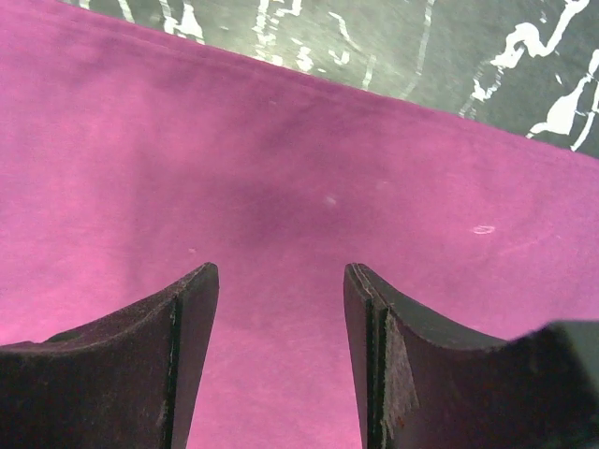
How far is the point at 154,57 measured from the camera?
6.88 inches

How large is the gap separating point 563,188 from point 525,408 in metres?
0.198

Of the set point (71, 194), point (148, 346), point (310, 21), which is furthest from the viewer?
point (71, 194)

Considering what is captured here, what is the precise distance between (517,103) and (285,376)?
20.2cm

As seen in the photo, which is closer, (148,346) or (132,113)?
(148,346)

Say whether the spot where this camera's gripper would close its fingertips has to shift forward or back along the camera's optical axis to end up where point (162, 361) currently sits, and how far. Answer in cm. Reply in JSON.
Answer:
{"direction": "back", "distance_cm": 6.6}

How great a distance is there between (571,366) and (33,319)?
26.3 centimetres

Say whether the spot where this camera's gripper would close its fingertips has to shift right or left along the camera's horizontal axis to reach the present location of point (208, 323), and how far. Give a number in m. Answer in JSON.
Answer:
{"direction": "left", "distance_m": 0.024}

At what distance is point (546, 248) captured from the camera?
0.676 feet

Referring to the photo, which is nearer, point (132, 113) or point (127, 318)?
point (127, 318)

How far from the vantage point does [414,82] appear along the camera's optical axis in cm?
18.1

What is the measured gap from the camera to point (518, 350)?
4.1 cm

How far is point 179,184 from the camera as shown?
0.193 meters

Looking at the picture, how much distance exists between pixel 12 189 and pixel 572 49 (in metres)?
0.293

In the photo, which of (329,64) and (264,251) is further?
(264,251)

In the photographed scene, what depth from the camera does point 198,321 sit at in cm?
11.7

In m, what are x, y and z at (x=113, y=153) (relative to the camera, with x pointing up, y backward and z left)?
(0.038, -0.188, 0.096)

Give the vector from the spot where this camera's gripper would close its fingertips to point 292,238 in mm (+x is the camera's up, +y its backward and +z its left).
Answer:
(11, -54, -4)

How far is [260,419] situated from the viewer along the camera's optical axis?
241mm

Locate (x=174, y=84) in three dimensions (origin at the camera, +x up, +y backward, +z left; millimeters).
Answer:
(70, -178, 61)

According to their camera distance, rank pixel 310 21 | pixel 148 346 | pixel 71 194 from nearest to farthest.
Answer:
pixel 148 346
pixel 310 21
pixel 71 194

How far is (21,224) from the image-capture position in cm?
19.9

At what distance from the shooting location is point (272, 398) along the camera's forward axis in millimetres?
236

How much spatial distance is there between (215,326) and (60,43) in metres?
0.166

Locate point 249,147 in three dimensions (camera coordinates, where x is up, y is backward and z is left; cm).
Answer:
(4.1, -18.8, 2.6)

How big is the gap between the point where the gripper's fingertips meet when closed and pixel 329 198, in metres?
0.062

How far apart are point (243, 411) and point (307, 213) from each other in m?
0.139
